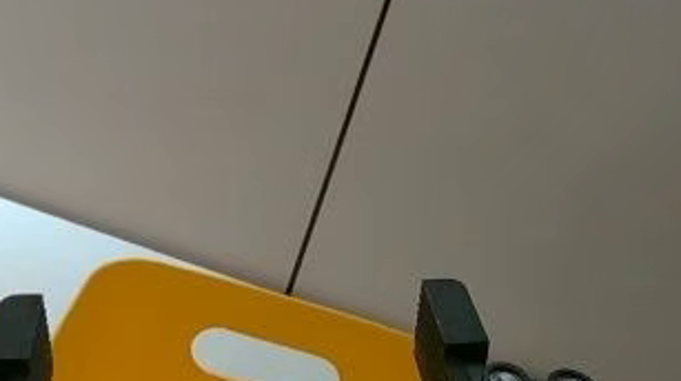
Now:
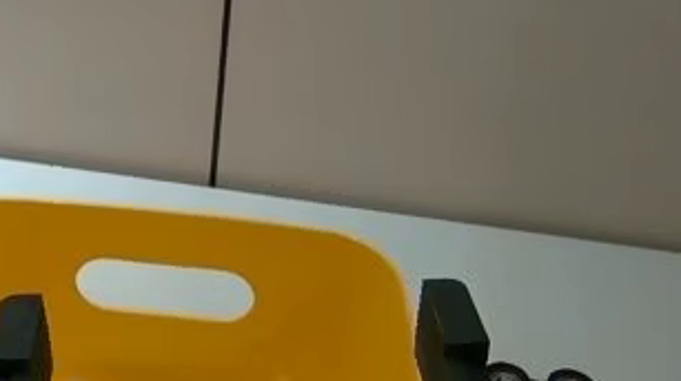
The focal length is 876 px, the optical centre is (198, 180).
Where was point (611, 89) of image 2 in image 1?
[647, 275]
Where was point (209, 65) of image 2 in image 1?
[313, 190]
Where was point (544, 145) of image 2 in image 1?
[583, 313]
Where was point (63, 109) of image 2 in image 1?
[177, 204]
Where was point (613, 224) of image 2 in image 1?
out of view
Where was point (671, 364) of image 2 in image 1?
out of view
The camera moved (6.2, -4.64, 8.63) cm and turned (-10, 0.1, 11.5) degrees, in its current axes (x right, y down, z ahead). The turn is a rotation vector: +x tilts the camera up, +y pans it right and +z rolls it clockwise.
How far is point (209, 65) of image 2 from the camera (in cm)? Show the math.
In image 1: (313, 190)
Lens distortion: small
With the camera's turn undone = (313, 190) rotated by (10, -0.1, -11.5) degrees = (297, 13)
Disparity in x = 297 − 209 = 88 px
Pixels from centre = 297 − 198 = 99 px
Depth = (focal length × move right − pixels from centre × move ahead) / disparity = (876 × 6.2 − 99 × 8.63) / 88 = (5431.2 − 854.37) / 88 = 4576.83 / 88 = 52.0 cm
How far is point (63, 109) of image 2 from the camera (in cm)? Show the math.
In image 1: (177, 204)
Lens distortion: small
With the camera's turn undone = (177, 204) rotated by (10, -0.1, -11.5) degrees = (165, 55)
Disparity in x = 165 − 63 = 102 px
Pixels from centre = 165 − 198 = -33 px
Depth = (focal length × move right − pixels from centre × move ahead) / disparity = (876 × 6.2 − (-33) × 8.63) / 102 = (5431.2 − (-284.79)) / 102 = 5715.99 / 102 = 56.0 cm
